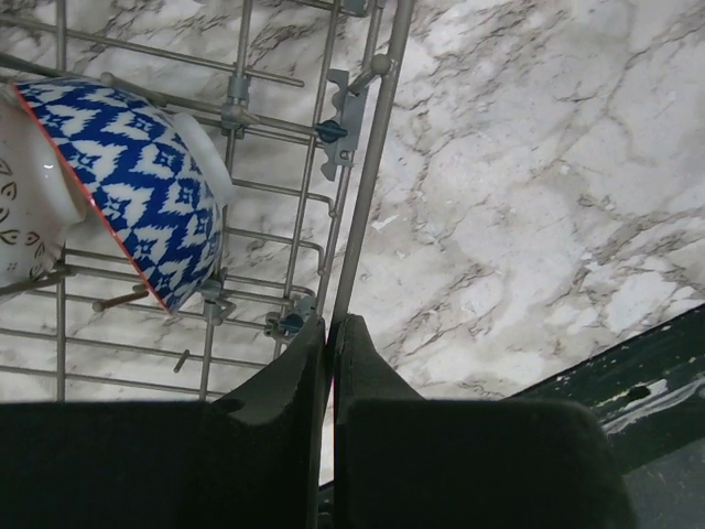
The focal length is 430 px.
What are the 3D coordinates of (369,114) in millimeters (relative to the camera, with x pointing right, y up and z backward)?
(8, 98, -270)

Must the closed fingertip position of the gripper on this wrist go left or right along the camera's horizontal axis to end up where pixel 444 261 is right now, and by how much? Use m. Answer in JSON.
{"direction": "right", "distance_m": 0.069}

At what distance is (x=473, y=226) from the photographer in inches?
11.79

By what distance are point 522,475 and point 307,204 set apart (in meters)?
0.27

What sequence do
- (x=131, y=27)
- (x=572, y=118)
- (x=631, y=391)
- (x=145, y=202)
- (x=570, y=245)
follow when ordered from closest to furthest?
(x=145, y=202) → (x=131, y=27) → (x=572, y=118) → (x=570, y=245) → (x=631, y=391)

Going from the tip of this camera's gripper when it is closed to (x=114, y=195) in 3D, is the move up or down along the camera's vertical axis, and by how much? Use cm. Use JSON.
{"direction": "up", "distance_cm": 4.5}

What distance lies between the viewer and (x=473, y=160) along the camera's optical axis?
0.937ft

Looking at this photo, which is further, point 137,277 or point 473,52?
point 137,277

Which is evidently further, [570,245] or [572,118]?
[570,245]

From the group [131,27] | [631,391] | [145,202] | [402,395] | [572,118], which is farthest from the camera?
[631,391]

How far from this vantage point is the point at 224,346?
0.31m

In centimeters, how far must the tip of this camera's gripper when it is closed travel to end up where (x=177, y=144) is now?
9.7

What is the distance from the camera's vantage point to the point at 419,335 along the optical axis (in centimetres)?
32.2

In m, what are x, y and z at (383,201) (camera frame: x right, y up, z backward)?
(0.018, 0.046, -0.289)

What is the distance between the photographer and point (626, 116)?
0.936 ft

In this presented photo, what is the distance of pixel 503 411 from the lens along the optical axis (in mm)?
33

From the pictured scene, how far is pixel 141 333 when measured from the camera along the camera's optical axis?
0.30m

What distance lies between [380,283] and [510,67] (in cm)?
16.3

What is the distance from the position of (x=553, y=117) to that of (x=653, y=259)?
0.14 meters

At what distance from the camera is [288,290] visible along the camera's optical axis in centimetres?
29.0

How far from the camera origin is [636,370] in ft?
1.15

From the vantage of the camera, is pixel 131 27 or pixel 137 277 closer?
pixel 131 27

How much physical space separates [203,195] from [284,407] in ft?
0.43

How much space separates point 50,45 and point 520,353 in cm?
37.0

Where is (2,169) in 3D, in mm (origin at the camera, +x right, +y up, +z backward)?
(-130, 37, -157)

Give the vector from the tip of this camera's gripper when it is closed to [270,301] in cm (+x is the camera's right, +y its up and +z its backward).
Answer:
(-5.2, -0.3, -14.8)

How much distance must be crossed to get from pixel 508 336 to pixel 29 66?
35.5 centimetres
